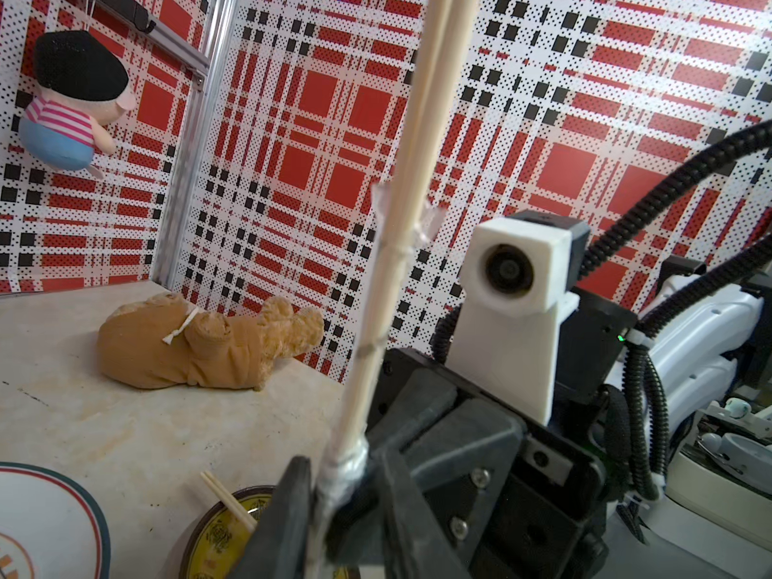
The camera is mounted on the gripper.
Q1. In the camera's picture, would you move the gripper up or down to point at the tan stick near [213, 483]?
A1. down

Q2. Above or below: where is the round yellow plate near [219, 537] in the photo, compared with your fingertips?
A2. below

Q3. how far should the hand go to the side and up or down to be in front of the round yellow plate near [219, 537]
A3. left: 10.8 cm; down: 22.7 cm

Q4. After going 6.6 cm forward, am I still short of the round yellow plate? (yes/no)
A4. yes

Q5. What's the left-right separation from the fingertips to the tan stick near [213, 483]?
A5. left: 12.5 cm

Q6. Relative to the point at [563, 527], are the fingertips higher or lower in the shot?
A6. higher

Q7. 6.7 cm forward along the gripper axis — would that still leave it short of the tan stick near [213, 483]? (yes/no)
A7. yes

